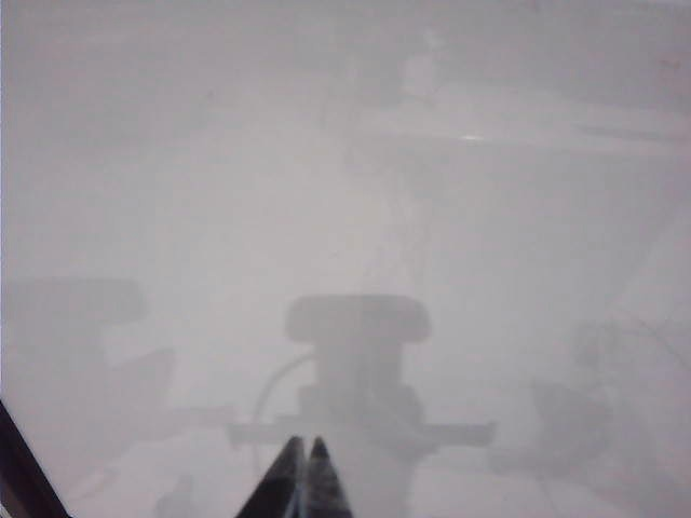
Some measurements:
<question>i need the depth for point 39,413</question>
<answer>29.2 centimetres</answer>
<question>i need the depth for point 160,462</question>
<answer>30.1 centimetres</answer>
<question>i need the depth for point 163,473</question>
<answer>30.3 centimetres</answer>
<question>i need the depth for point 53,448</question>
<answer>30.0 centimetres</answer>
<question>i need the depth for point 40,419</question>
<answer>29.3 centimetres</answer>
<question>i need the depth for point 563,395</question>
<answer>29.0 centimetres</answer>
